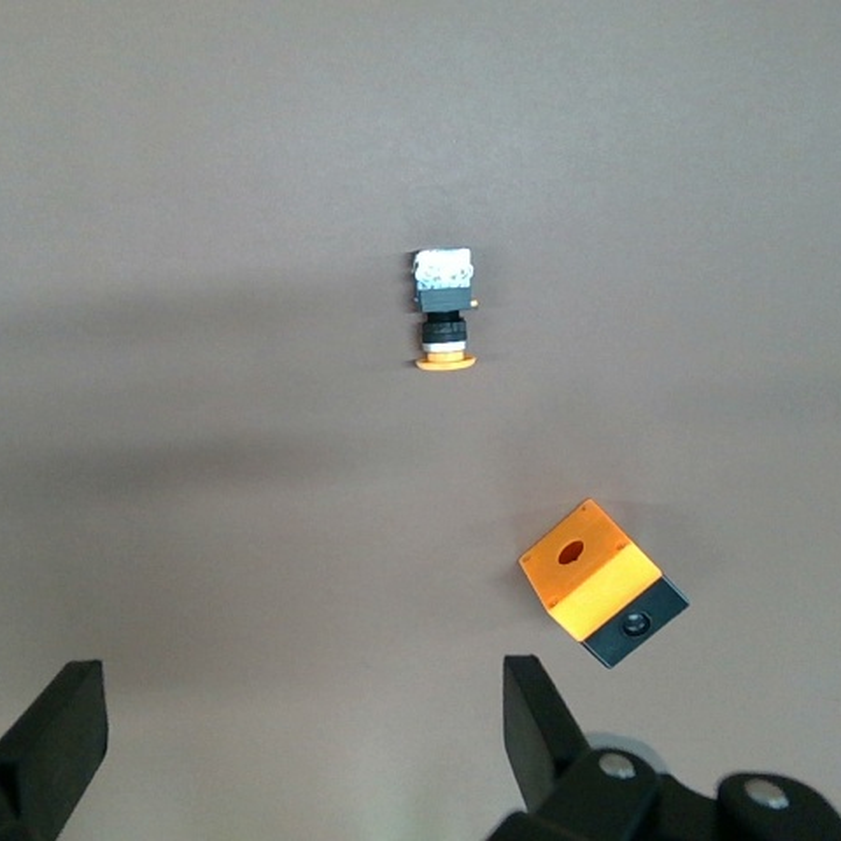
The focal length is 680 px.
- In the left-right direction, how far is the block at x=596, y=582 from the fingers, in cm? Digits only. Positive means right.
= +17.1
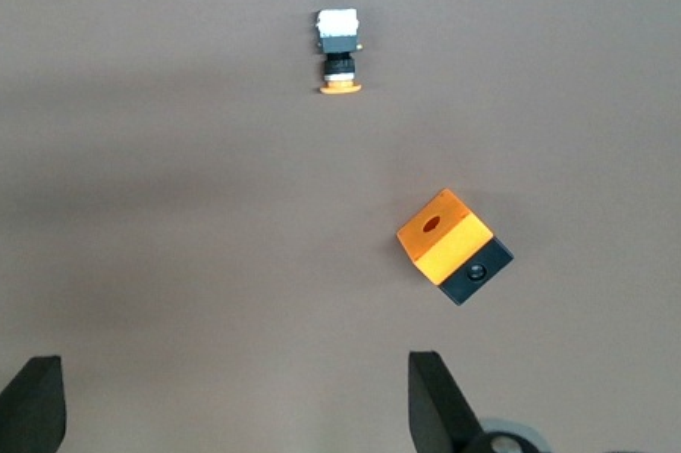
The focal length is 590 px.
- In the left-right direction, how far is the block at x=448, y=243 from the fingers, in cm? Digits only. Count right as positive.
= +17.1
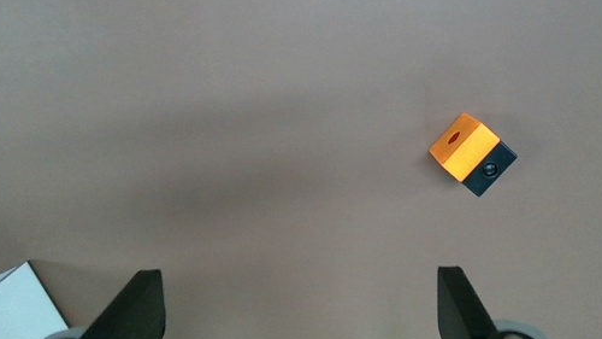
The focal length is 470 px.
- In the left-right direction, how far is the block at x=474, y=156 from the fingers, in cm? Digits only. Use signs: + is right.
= +18.8
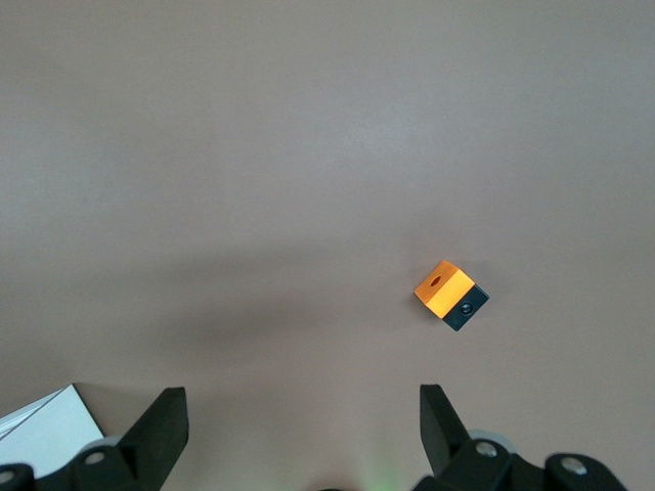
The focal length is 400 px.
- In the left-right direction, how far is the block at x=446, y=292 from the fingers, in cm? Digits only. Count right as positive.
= +18.1
